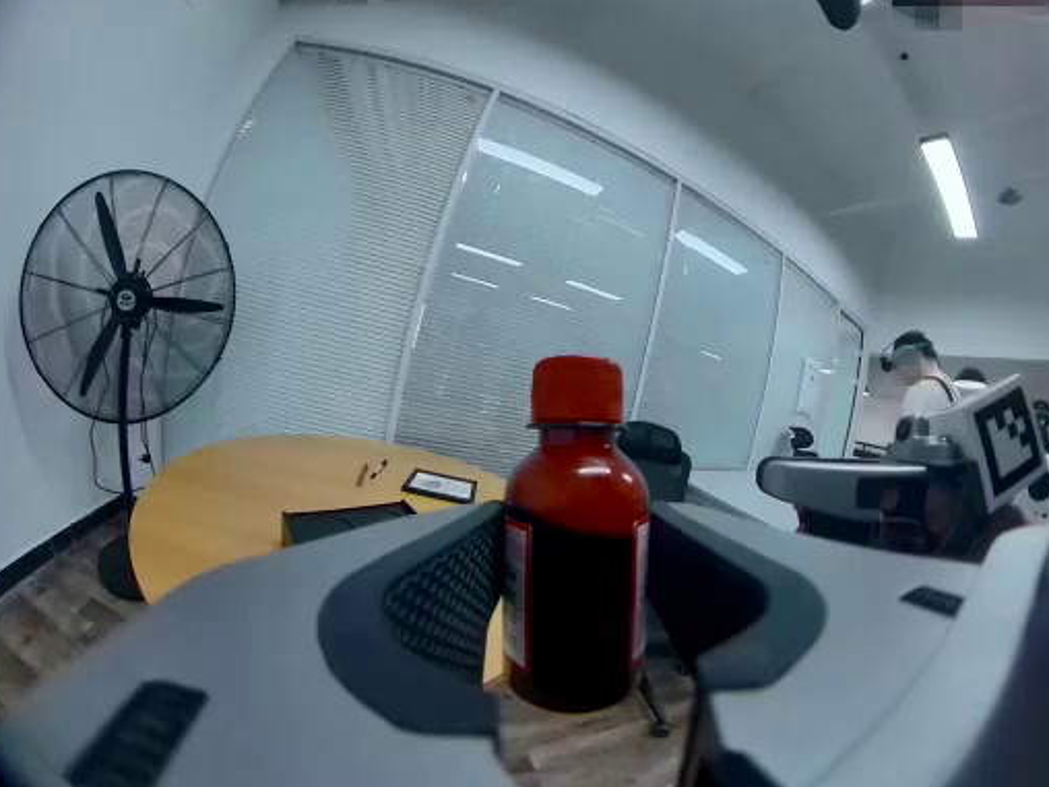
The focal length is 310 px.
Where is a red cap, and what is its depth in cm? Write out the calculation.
Position in the image: (577, 389)
Endpoints: (533, 389), (622, 389)
Span in the image = 622 - 533 = 89 px
Actual span ≈ 2.5 cm
Depth = focal length · actual span / span in the image = 310 · 2.5 / 89 = 8.7 cm
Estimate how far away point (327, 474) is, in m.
0.677
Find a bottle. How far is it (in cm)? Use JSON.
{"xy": [577, 498], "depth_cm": 7.5}
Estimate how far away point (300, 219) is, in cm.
92.4
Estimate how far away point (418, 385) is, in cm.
115.5
